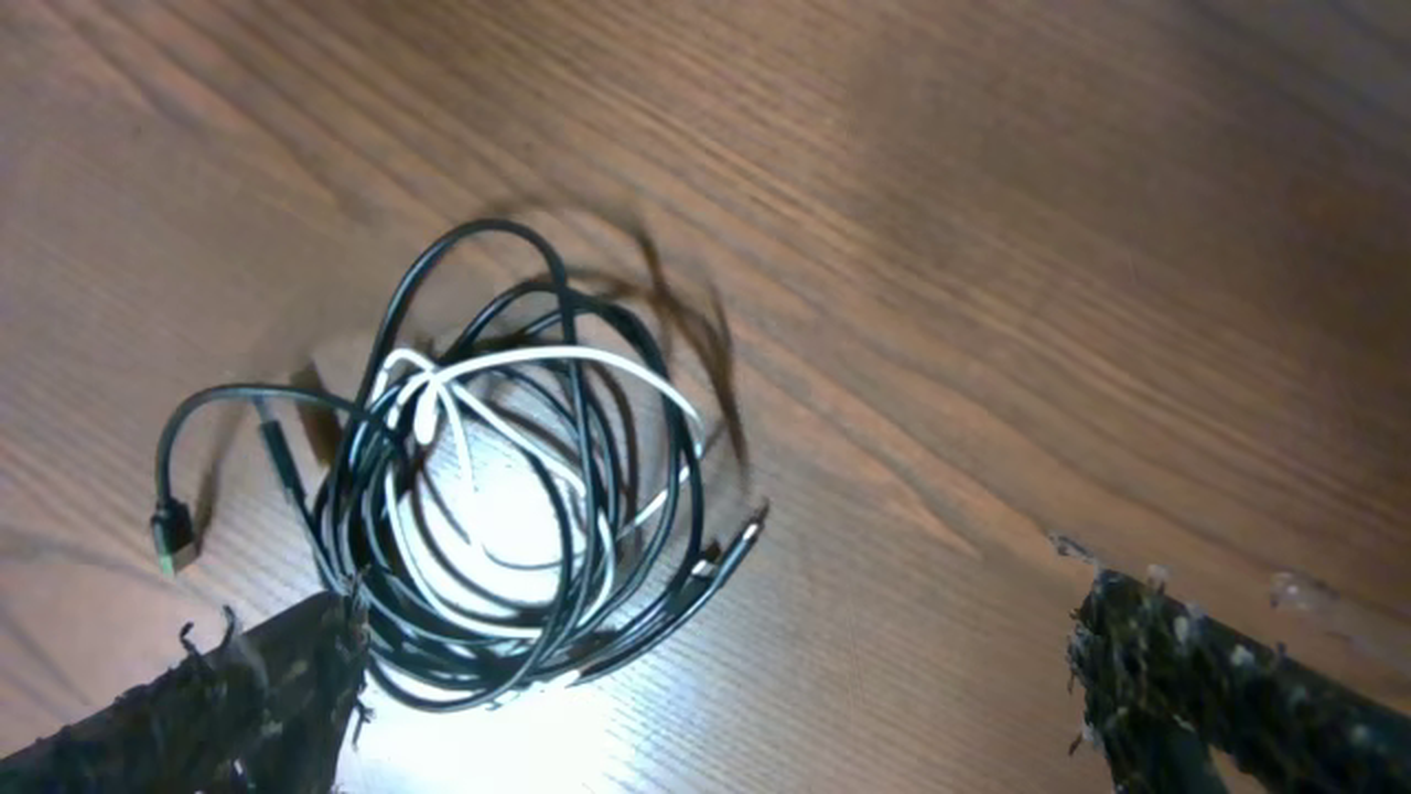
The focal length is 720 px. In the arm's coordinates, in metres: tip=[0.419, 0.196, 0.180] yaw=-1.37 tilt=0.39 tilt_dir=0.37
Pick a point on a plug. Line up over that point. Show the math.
Plug: at (173, 530)
Where the gripper would land: (734, 462)
Error right in the image ≈ -0.232 m
Error up in the image ≈ -0.031 m
Image right, in the arm's axes = (cos(yaw), sin(yaw)) = (cos(-1.37), sin(-1.37)) = (0.199, -0.980)
Image up, in the arm's axes = (-sin(yaw), cos(yaw)) = (0.980, 0.199)
Move = error right × image right + error up × image up = -0.232 × (0.199, -0.980) + (-0.031) × (0.980, 0.199) = (-0.077, 0.221) m
New position = tip + move = (0.419, 0.196) + (-0.077, 0.221) = (0.342, 0.417) m
Distance to move = √((-0.077)² + 0.221²) = 0.234 m
Lined up already (within 0.02 m)? 0.234 ≥ 0.02, so no
